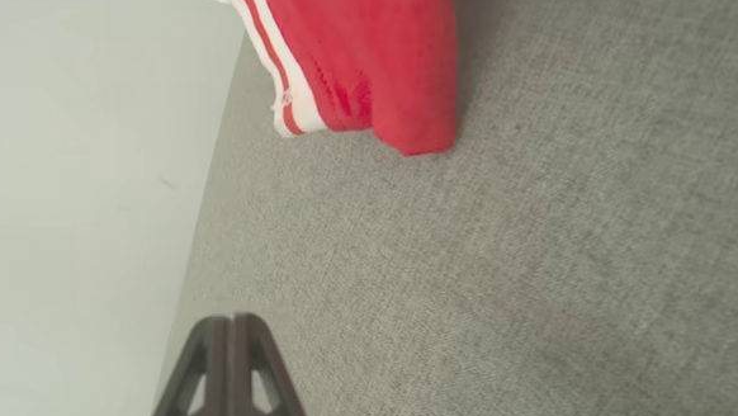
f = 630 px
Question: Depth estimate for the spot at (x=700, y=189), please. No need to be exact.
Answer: 5 in

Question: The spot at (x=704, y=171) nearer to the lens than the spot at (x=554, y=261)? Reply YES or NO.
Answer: YES

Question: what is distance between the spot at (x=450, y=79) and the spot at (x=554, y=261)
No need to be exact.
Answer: 2 in

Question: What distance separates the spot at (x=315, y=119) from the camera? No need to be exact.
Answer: 7 in

